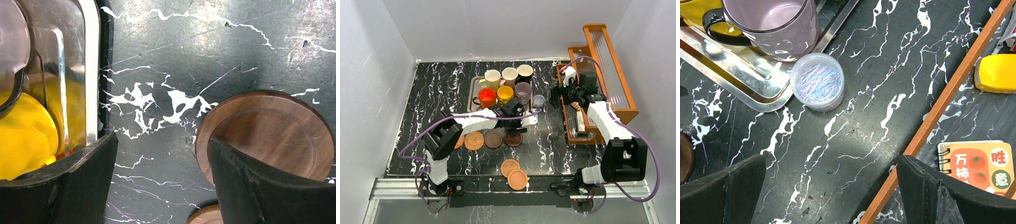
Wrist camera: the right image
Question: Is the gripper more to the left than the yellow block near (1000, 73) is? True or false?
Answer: true

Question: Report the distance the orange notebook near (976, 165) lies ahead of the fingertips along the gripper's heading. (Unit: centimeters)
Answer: 5.3 centimeters

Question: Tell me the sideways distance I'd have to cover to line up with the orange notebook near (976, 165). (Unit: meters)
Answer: 0.166 meters right

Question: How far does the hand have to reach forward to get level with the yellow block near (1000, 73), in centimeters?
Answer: 13.6 centimeters

